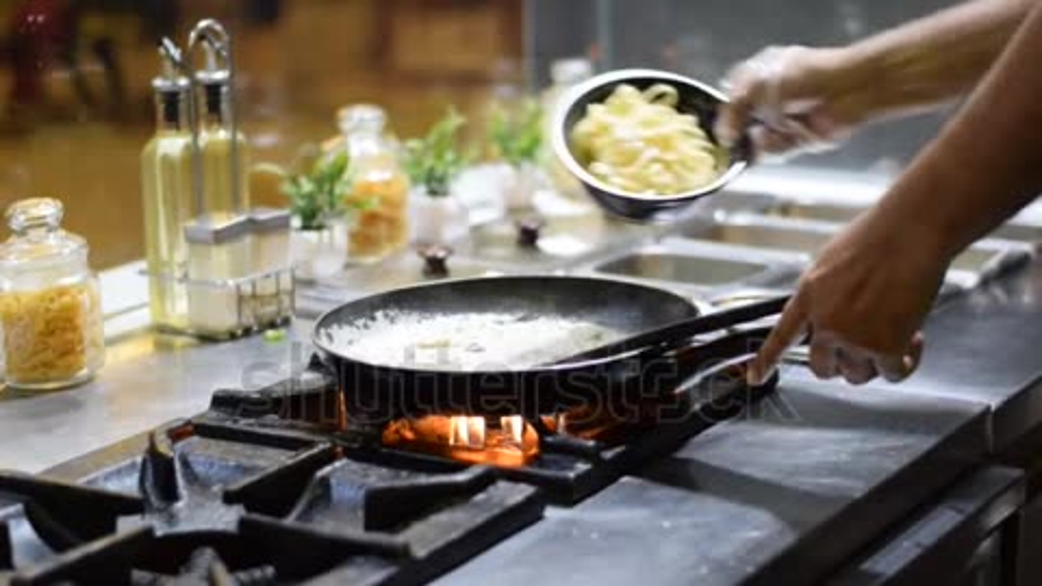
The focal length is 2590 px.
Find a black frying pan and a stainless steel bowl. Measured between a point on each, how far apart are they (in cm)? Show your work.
Black frying pan: pixel (528, 380), depth: about 190.3 cm
Stainless steel bowl: pixel (687, 103), depth: about 229.5 cm
Difference across the image: about 27.3 cm
Depth difference = 229.5 - 190.3 = 39.2 cm
Total distance = sqrt(difference across the image^2 + depth difference^2) = sqrt(27.3^2 + 39.2^2) = 47.8 cm
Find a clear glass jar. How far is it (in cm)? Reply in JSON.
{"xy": [374, 185], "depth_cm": 247.8}
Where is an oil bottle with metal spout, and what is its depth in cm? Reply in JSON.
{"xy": [168, 194], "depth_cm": 228.7}
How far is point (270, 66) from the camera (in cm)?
260.7
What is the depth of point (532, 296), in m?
2.16
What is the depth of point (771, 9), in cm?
282.7
